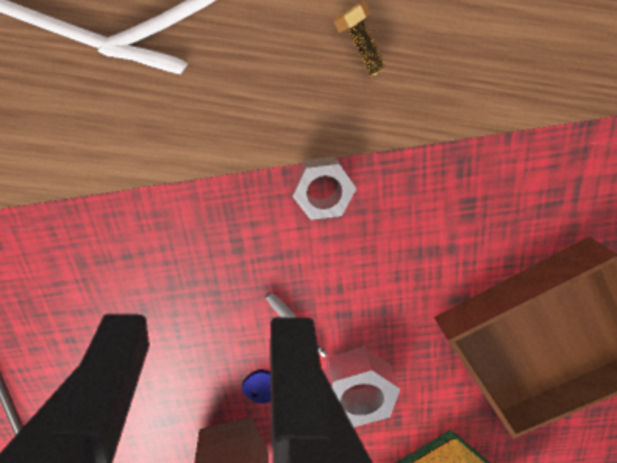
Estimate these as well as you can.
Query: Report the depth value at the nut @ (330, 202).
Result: 21.4 cm.
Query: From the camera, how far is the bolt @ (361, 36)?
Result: 18.3 cm.
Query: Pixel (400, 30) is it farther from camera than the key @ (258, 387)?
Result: No.
